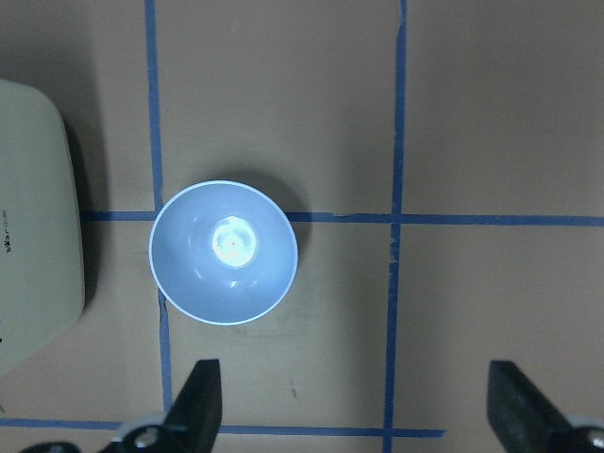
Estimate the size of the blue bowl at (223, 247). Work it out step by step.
Real size ≈ 13.8 cm
Edges: (170, 200), (276, 305)
Size in pixels = sqrt((276 - 170)^2 + (305 - 200)^2) = 149 px
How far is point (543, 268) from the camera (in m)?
0.45
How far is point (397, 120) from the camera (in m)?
0.43
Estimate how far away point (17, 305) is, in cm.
35.2
